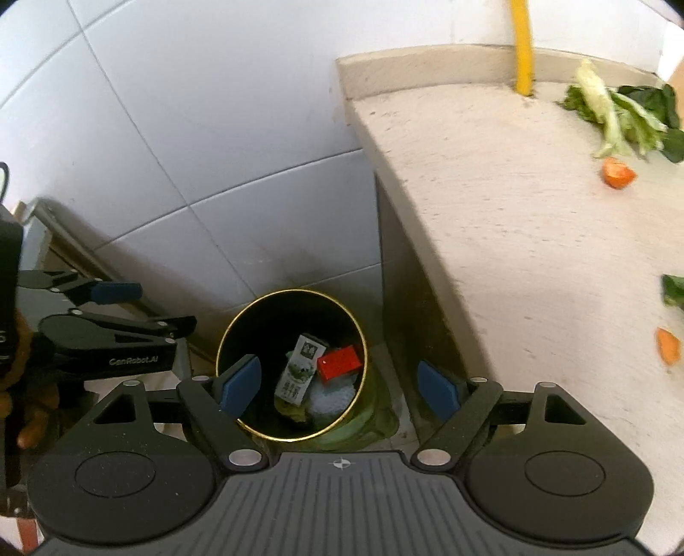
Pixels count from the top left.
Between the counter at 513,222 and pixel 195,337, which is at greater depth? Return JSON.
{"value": "pixel 195,337"}
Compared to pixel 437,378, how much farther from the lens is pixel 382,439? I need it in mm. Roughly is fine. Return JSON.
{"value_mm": 656}
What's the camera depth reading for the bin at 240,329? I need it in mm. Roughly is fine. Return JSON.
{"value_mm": 488}
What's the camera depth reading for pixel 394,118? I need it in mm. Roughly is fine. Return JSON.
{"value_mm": 238}
